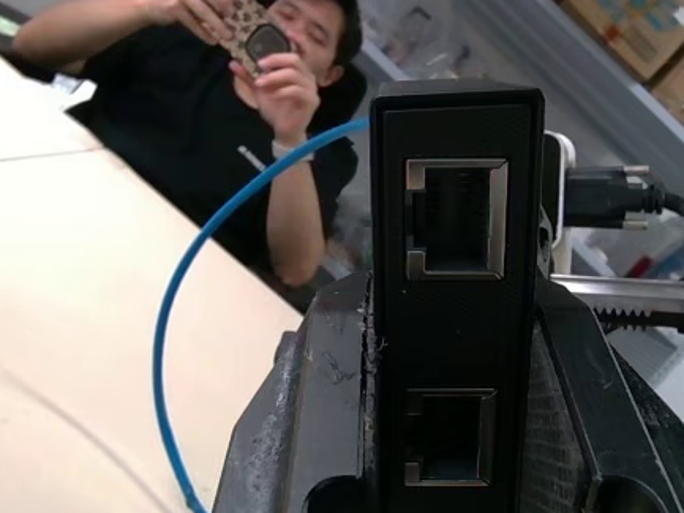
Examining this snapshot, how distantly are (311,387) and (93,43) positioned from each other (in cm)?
93.3

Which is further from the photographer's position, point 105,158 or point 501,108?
point 105,158

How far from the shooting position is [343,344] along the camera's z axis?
2.88 inches

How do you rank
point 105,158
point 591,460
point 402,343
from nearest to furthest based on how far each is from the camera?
point 591,460 → point 402,343 → point 105,158

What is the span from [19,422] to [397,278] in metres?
0.259

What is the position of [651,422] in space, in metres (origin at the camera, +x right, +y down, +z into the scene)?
(0.032, 0.017, 0.063)

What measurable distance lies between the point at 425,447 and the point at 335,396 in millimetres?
22

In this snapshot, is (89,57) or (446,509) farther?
(89,57)

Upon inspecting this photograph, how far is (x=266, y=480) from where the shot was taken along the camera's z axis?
6.2 cm

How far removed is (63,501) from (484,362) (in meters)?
0.240

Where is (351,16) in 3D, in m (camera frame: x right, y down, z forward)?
(0.017, -0.424, 1.086)

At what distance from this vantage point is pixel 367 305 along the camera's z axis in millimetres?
81

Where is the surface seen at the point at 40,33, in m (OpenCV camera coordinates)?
(-0.419, -0.310, 0.872)

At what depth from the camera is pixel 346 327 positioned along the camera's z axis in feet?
0.250

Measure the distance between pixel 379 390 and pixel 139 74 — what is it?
96.7 cm

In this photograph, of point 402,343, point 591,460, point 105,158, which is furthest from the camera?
point 105,158

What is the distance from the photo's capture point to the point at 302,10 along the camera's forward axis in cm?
104.5

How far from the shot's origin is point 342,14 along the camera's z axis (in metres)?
1.071

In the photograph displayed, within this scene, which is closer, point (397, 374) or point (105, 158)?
point (397, 374)

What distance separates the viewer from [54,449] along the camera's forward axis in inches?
11.03

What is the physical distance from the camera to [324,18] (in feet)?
3.456

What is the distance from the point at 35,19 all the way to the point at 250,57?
362 mm

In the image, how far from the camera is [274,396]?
70mm
